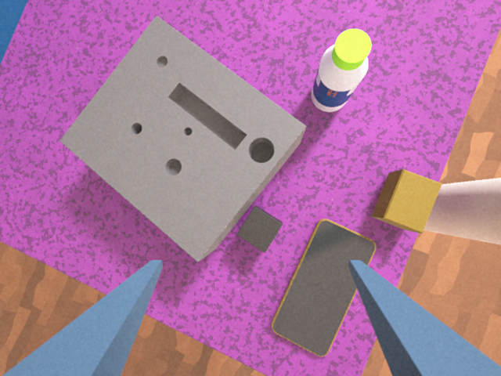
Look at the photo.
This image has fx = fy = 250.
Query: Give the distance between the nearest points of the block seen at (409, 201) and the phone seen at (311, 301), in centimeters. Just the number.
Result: 2.4
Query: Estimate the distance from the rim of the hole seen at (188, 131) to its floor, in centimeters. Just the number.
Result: 0.8
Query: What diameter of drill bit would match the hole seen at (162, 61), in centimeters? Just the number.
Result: 1.2
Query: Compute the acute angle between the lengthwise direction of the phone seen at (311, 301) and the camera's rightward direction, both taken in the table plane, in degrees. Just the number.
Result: 65
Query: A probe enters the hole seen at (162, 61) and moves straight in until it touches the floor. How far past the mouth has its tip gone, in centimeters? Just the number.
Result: 0.5
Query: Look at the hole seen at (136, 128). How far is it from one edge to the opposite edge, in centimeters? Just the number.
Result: 1.2
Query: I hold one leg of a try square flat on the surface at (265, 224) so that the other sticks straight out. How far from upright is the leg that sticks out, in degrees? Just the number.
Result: 0
